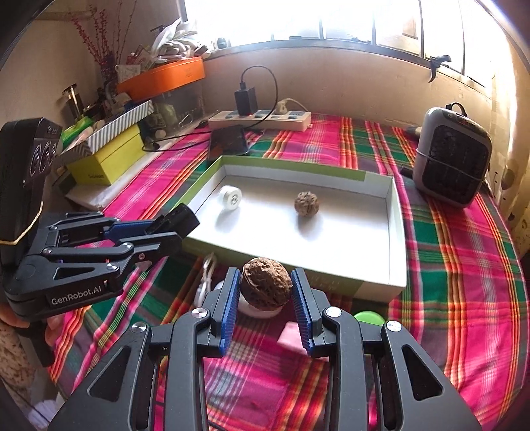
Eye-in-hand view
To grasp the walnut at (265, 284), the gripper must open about 3 cm.
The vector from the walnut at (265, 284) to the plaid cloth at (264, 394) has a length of 10 cm.
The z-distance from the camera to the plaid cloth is 11 cm.
